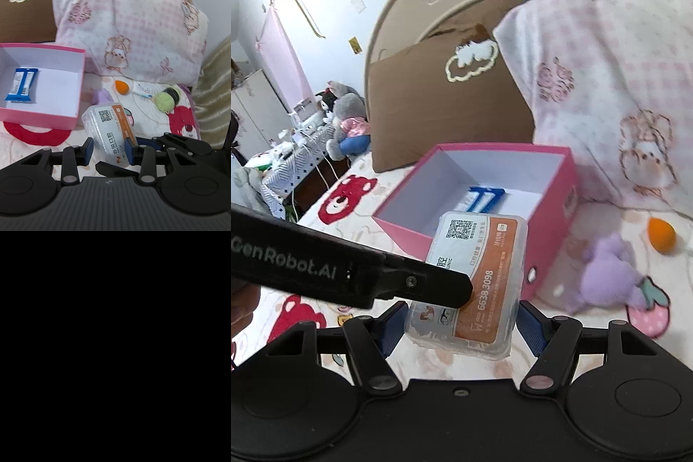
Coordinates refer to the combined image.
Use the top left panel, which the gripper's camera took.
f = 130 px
In this photo, does the point at (112, 185) lie less than 5.8 in from the point the shot was taken from? Write 1 for yes and 0 for no. 1
quick q: the green yarn ball at (167, 99) farther from cam than the blue packet at (20, 85)? Write 1 for yes and 0 for no. 1
What's the distance between the pink pillow at (141, 44) and the purple plush at (103, 95)? I need it in inches. The actual distance between the pink pillow at (141, 44) and the purple plush at (103, 95) is close to 8.8 in.
